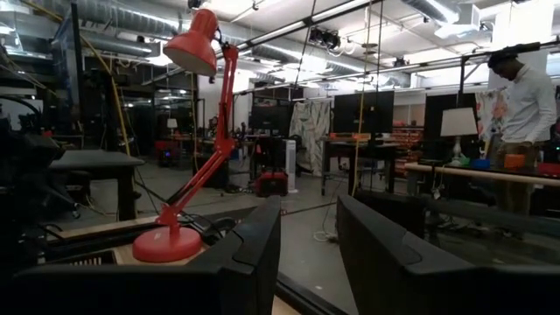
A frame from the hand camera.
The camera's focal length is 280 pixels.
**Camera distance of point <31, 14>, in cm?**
452.3 cm from the camera.

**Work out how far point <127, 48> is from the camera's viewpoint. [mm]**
5003 mm from the camera.

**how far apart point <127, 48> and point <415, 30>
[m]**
Roughly 4.982 m in a straight line.

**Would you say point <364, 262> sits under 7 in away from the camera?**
yep

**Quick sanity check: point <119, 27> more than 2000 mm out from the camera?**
yep

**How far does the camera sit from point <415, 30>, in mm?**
Estimated at 4705 mm.

